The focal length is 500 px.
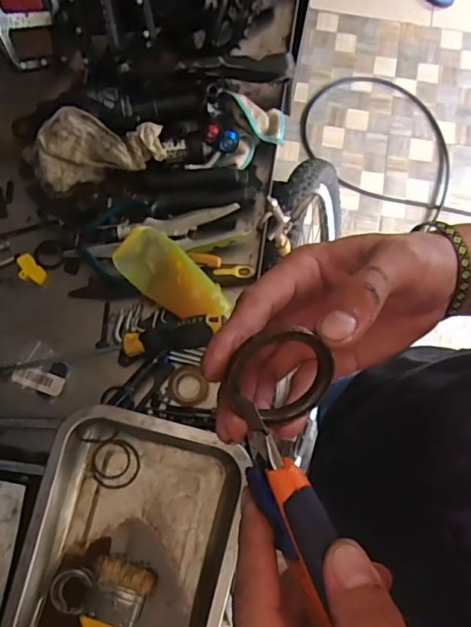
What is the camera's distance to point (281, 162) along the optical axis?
158.3 cm

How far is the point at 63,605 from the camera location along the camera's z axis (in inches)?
18.08

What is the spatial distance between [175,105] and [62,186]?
0.496ft

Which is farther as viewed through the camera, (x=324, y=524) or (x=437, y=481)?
(x=437, y=481)

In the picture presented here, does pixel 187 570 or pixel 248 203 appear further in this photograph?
pixel 248 203

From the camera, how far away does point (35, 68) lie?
57.2 centimetres

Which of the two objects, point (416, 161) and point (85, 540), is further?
point (416, 161)

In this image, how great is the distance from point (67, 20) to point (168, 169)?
0.21m

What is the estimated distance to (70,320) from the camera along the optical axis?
0.54 meters

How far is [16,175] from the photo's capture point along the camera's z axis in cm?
57.1

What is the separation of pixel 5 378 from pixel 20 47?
1.156ft

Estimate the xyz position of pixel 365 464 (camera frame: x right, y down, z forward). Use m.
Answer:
(0.113, 0.133, 0.433)

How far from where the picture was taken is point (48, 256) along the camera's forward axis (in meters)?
0.55

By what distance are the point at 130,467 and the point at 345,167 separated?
1.34m

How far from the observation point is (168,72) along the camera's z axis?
22.95 inches

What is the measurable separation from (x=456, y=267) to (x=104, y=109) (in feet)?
1.31

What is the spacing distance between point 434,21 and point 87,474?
1.86m

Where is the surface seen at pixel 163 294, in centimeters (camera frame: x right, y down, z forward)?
(-7.4, -1.9, 51.8)

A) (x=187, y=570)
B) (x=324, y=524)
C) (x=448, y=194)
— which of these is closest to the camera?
(x=324, y=524)

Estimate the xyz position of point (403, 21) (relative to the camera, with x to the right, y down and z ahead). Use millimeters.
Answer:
(540, -939, 1710)

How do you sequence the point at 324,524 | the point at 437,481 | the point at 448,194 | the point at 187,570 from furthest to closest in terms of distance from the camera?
the point at 448,194, the point at 187,570, the point at 437,481, the point at 324,524

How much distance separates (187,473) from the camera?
0.49 m

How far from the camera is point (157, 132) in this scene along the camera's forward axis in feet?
1.74
